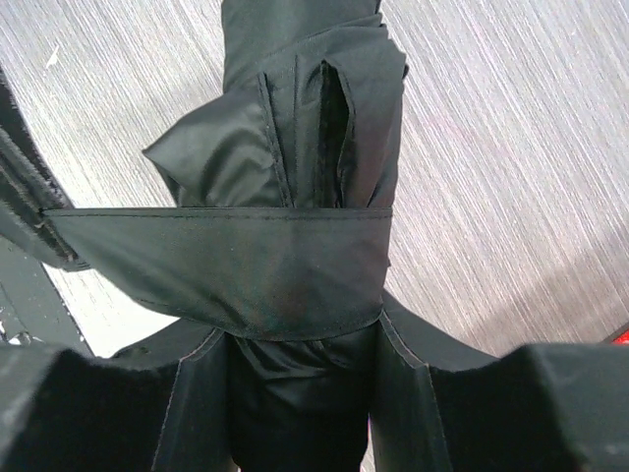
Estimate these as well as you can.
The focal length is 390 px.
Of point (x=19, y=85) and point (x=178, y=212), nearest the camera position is point (x=178, y=212).
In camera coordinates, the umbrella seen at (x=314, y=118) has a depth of 9 centimetres.
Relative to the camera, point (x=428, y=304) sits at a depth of 39 centimetres.
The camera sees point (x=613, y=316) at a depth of 41 centimetres.
